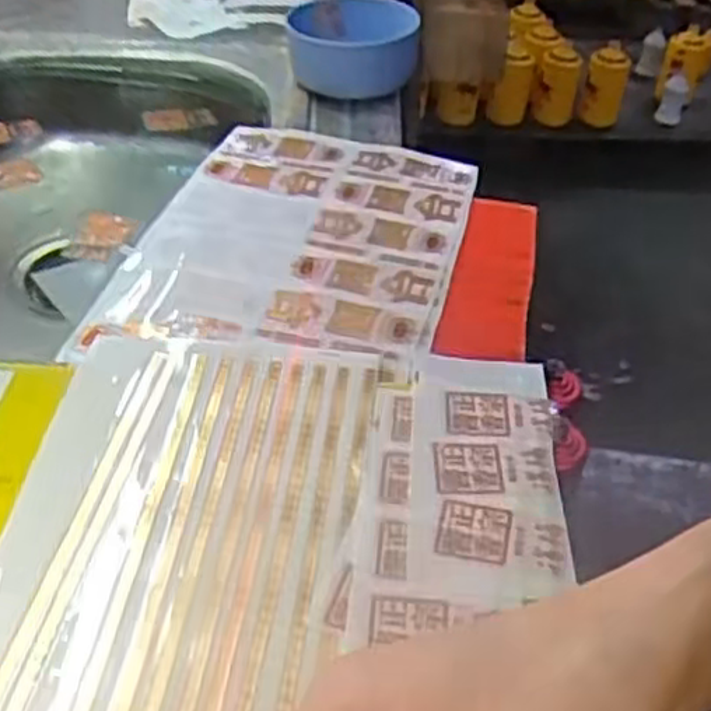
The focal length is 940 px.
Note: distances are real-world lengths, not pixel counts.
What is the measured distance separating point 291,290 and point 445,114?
1754mm

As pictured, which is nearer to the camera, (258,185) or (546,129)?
(258,185)

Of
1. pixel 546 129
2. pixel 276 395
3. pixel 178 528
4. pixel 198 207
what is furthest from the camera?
pixel 546 129

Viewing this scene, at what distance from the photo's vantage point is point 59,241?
0.708m

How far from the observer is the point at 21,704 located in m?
0.357

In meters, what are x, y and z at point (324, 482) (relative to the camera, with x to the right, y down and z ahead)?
(-0.015, 0.060, 0.445)

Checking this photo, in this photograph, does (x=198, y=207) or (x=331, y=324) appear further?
(x=198, y=207)

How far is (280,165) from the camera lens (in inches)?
27.26

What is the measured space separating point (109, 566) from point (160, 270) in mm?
214

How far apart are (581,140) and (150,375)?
81.97 inches

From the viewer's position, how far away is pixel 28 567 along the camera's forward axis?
0.404 m

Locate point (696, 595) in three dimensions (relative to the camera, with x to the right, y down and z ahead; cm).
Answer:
(8.9, 6.2, 24.3)

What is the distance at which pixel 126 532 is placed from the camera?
418mm

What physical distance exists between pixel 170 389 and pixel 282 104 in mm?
367

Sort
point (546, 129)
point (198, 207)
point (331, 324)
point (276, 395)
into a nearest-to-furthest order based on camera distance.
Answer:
1. point (276, 395)
2. point (331, 324)
3. point (198, 207)
4. point (546, 129)

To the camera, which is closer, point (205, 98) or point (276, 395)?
point (276, 395)

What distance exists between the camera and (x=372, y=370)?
1.657 ft

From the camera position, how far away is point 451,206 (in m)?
0.651

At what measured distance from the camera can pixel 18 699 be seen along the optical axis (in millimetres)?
359

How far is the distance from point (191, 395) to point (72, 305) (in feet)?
0.762

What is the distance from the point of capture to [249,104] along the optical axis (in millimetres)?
796

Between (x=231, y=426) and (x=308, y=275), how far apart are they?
0.138 m

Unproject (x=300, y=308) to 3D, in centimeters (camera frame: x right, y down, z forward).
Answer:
(-3.2, -2.7, 54.8)
